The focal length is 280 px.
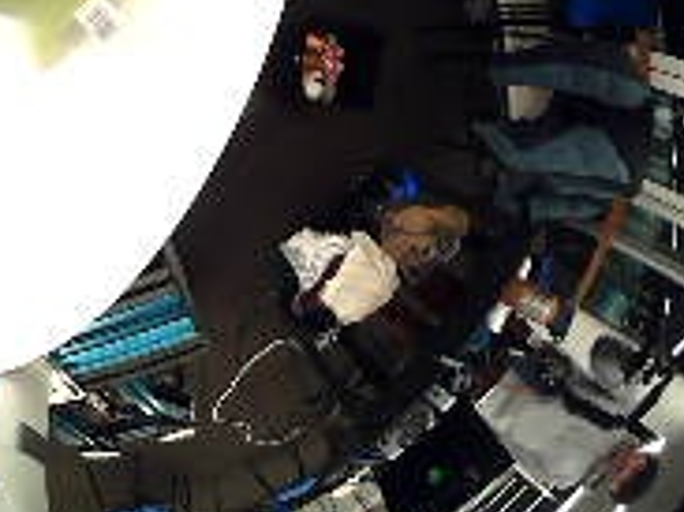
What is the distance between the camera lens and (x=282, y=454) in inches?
105.66

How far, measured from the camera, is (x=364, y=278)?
118.4 cm

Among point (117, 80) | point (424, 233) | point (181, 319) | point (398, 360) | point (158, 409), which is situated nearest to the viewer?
point (117, 80)

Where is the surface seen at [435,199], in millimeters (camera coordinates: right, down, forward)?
(351, -197, 1024)

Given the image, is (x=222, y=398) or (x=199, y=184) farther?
(x=222, y=398)

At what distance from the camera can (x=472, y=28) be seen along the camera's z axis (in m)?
0.92

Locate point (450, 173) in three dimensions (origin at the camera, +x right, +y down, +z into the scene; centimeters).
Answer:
(72.1, -50.9, 175.7)

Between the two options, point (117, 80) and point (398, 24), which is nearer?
point (117, 80)

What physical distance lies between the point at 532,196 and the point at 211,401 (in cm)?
204.5

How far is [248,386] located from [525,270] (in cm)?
165.5

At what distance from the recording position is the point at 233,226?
1053mm

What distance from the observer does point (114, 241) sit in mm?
213

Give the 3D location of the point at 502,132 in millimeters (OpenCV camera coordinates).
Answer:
(623, -429, 932)

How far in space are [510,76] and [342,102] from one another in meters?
0.67

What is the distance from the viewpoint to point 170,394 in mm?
539

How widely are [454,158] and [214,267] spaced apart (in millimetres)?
1552

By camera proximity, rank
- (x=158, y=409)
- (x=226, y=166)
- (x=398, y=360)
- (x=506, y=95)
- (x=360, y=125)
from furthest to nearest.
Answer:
1. (x=398, y=360)
2. (x=506, y=95)
3. (x=360, y=125)
4. (x=226, y=166)
5. (x=158, y=409)

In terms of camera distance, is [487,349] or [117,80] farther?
[487,349]

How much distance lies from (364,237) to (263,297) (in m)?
0.57

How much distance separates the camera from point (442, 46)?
1.24 m

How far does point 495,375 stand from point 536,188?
0.76 metres

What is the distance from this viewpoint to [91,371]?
32.8 cm

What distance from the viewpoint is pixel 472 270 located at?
233.3 cm
